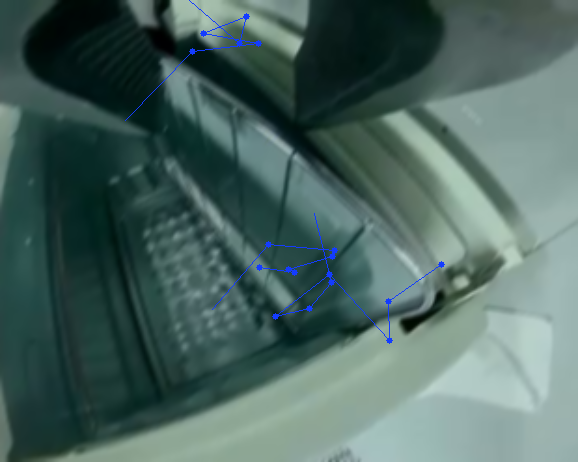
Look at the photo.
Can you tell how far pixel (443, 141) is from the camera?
10.7 cm
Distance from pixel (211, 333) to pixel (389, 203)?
27.2 cm
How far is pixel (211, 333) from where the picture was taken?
29.1 cm
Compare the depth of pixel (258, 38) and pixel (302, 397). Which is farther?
Pixel (258, 38)
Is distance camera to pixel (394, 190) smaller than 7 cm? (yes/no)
No
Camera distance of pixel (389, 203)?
11.7 cm
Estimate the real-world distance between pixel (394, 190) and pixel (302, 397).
9.4 cm
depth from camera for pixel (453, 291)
9.9 cm
